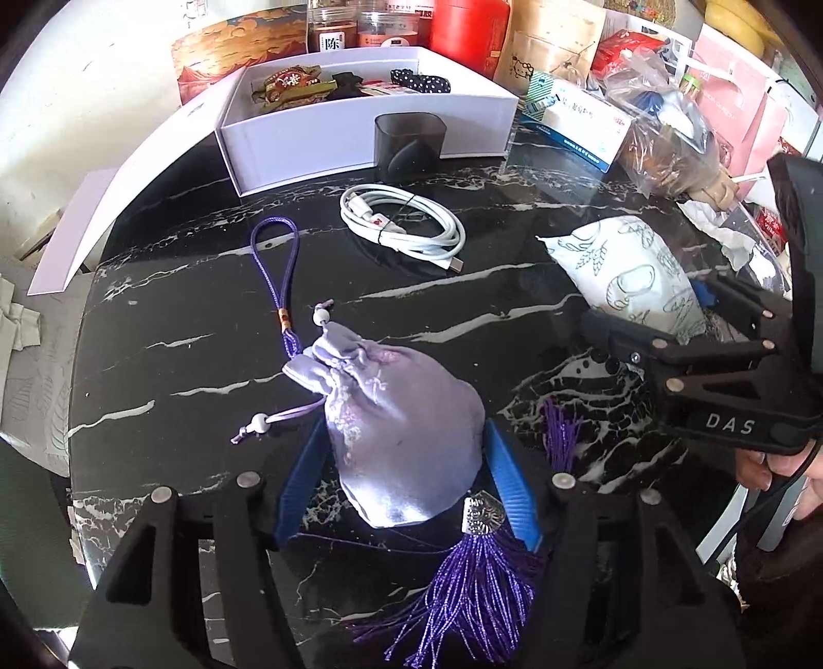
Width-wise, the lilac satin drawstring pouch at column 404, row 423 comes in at 1.9 in.
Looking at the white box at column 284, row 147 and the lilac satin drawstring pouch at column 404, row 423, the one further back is the white box.
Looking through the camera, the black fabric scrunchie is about 11.5 in away.
